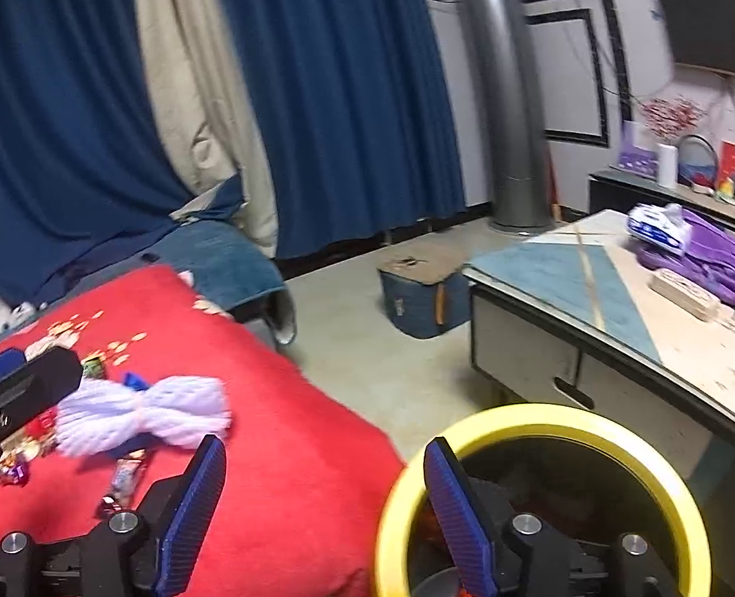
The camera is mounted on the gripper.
whats closer to the camera point (393, 586) or point (30, 250) point (393, 586)
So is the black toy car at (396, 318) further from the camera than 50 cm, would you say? I can't tell, because I don't see any black toy car.
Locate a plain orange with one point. I can't see the plain orange here.
Which of these two is further from the camera: point (145, 136), point (128, 426)? point (145, 136)
